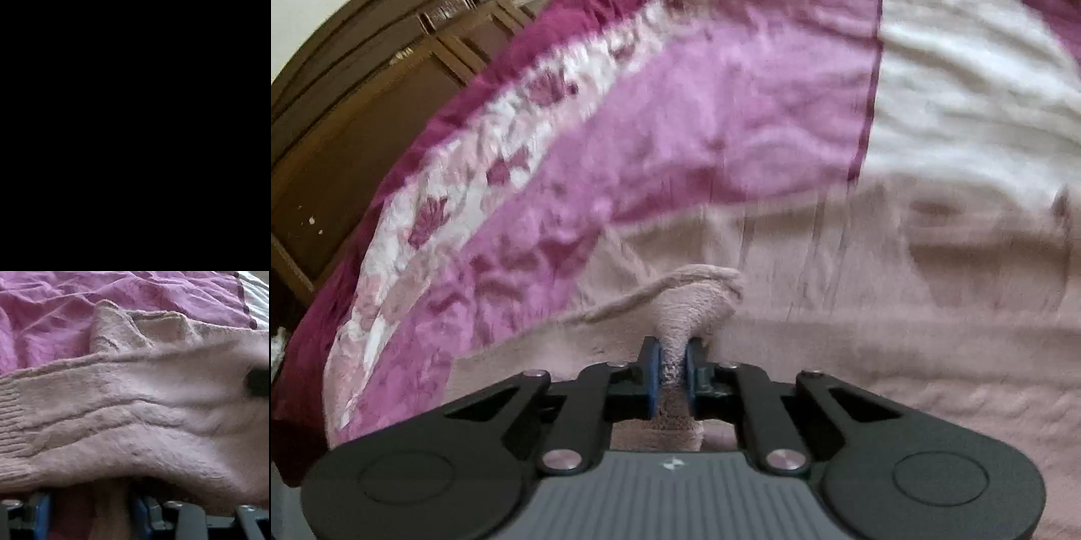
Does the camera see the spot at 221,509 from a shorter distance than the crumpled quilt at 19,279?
yes
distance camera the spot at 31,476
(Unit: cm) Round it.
14 cm
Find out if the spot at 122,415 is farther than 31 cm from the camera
no
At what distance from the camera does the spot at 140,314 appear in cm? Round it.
29 cm
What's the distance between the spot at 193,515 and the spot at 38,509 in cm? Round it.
5 cm
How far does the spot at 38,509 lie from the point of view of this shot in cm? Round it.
10 cm
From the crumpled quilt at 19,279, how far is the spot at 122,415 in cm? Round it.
24 cm
